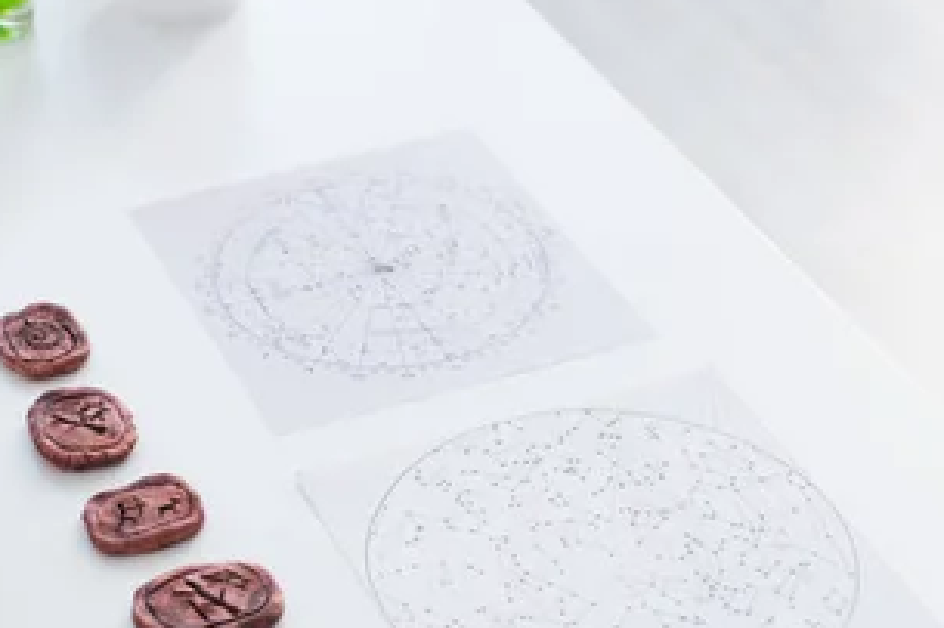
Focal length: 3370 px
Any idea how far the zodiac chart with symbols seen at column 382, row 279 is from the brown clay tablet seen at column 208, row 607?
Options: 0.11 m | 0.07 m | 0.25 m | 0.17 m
0.25 m
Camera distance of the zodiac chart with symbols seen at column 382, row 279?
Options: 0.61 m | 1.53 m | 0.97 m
1.53 m
